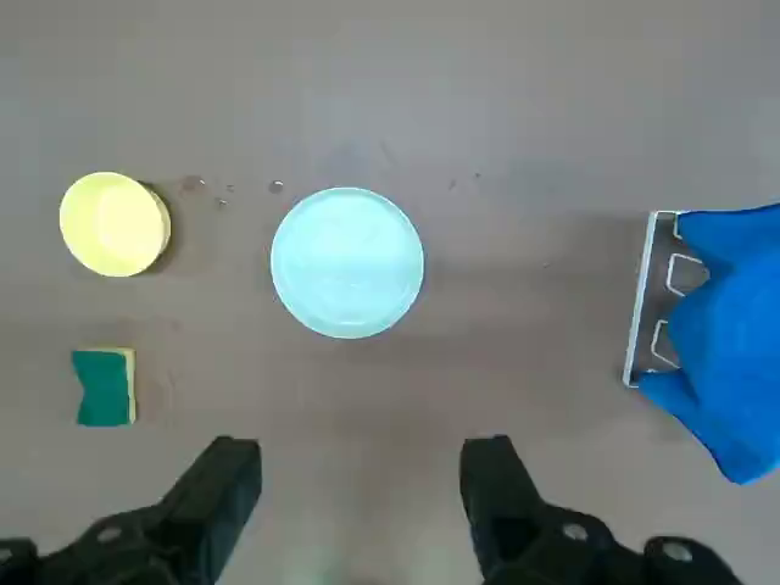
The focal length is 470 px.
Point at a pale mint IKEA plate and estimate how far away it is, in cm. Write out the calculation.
Location: (347, 261)
Opposite edges: (271, 263), (423, 263)
Size in pixels = 423 − 271 = 152 px
Actual size ≈ 18.4 cm
Distance = focal length × actual size ÷ size in pixels = 470 × 18.4 ÷ 152 = 56.9 cm
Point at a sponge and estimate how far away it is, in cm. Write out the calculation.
Location: (104, 368)
Opposite edges: (84, 387), (134, 386)
Size in pixels = √((134 − 84)² + (387 − 386)²) = 50 px
Actual size ≈ 6.3 cm
Distance = focal length × actual size ÷ size in pixels = 470 × 6.3 ÷ 50 = 59.2 cm
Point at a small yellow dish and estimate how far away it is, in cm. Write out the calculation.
Location: (115, 222)
Opposite edges: (85, 264), (139, 183)
Size in pixels = √((139 − 85)² + (264 − 183)²) = 97 px
Actual size ≈ 11.4 cm
Distance = focal length × actual size ÷ size in pixels = 470 × 11.4 ÷ 97 = 55.2 cm
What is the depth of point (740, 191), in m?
0.56
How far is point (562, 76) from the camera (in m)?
0.53
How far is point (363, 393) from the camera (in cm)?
62.3
